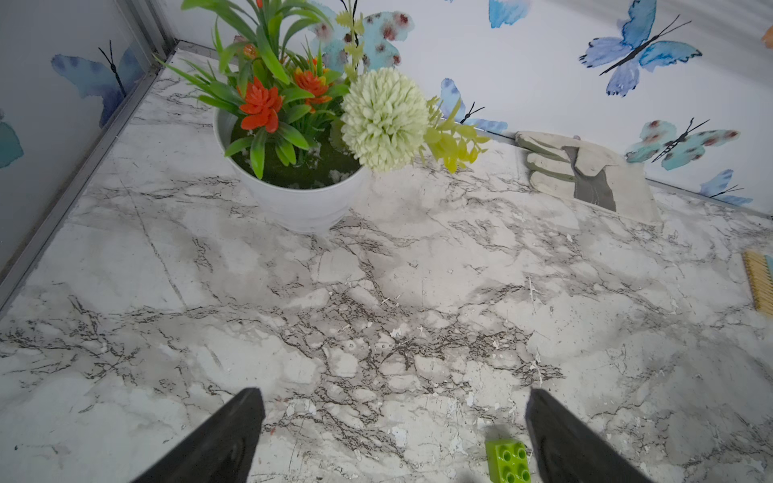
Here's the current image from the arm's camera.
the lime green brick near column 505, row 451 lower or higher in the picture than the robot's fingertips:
lower
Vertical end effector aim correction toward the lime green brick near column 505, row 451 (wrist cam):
down
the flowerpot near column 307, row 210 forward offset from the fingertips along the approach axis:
15.5cm
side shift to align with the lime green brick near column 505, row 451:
right: 10.9cm
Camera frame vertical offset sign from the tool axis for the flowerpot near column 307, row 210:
up
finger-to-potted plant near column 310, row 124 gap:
18.2cm
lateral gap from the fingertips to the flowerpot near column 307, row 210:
left: 7.0cm
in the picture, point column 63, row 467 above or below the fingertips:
below
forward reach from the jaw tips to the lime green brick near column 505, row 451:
8.4cm
